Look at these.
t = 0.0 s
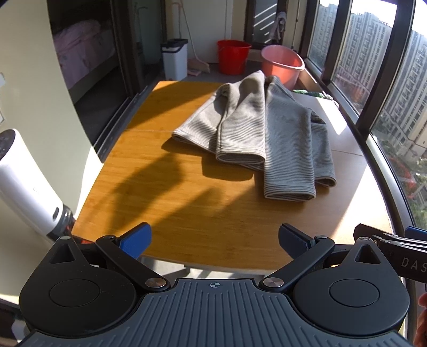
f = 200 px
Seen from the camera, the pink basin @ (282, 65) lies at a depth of 1.39 m.
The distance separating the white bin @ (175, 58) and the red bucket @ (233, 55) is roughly 0.55 m.
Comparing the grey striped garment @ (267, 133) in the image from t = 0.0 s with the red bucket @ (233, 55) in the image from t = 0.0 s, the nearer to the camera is the grey striped garment.
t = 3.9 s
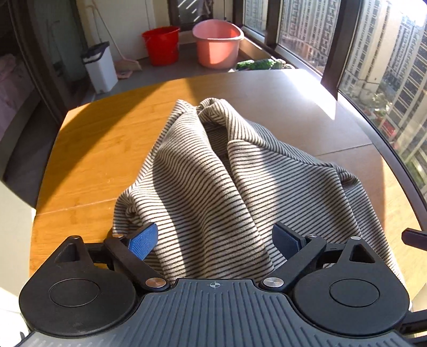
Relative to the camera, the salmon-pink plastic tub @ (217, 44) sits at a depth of 1.24 m.
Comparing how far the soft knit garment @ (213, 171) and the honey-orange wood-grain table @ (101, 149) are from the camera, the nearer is the soft knit garment.
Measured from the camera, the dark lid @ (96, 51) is 1.04 m away.
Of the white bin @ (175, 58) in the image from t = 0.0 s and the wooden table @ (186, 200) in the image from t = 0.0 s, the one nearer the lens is the wooden table.
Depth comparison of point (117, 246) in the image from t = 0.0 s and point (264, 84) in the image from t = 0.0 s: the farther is point (264, 84) in the image from t = 0.0 s.
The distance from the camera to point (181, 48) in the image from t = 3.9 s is 1.66 m.
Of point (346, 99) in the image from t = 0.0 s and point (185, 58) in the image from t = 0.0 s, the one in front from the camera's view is point (346, 99) in the image from t = 0.0 s.
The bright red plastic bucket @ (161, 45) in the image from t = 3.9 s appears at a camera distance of 1.35 m.
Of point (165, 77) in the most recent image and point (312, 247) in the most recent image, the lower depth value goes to point (312, 247) in the most recent image.
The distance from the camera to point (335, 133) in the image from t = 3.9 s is 0.29 m.
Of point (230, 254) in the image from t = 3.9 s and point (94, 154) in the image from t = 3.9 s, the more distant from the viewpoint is point (94, 154) in the image from t = 3.9 s.
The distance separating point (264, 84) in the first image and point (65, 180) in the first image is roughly 0.78 m.
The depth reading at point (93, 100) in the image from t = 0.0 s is 1.42 m.
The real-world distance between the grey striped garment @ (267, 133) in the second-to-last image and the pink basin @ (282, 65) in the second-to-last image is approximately 1.37 m.
